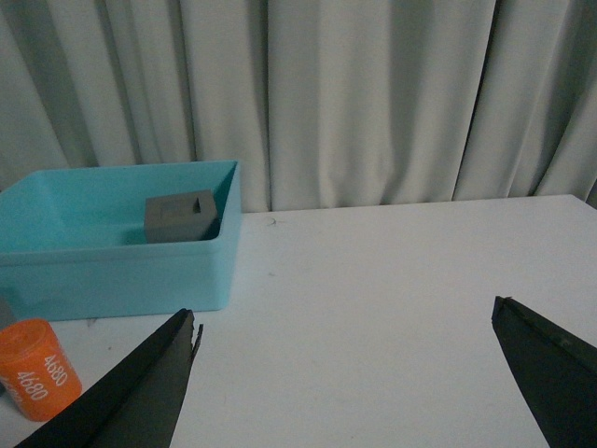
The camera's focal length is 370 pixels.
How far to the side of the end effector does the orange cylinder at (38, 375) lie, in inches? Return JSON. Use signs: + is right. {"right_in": -8.7}
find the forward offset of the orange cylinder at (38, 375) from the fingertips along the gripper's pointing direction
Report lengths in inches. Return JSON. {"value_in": 4.8}
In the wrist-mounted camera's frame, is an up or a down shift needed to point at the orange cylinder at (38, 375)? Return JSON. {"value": "down"}
